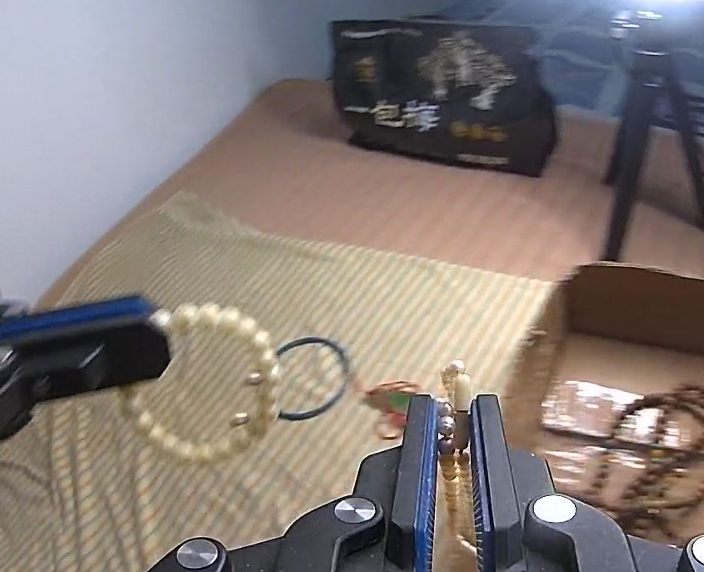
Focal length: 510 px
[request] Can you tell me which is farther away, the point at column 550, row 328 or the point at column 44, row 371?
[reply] The point at column 550, row 328 lies farther out.
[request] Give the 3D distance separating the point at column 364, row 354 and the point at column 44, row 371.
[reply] That's roughly 27.4 centimeters.
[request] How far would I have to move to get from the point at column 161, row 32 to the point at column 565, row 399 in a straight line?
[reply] roughly 61.3 centimeters
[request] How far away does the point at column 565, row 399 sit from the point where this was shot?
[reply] Around 28.6 centimeters.
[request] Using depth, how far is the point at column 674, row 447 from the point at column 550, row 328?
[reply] I get 10.5 centimeters.
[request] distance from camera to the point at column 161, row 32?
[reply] I'd say 56.9 centimeters.
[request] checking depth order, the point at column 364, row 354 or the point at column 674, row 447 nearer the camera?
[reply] The point at column 674, row 447, it seems.
